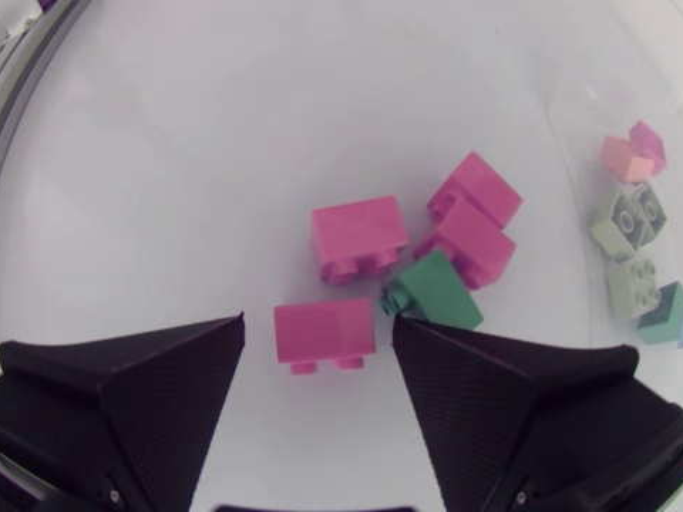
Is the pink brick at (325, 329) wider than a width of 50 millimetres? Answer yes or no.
no
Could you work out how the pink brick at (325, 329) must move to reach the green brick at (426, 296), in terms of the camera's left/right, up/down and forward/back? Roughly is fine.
right: 35 millimetres, up: 9 millimetres, forward: 5 millimetres
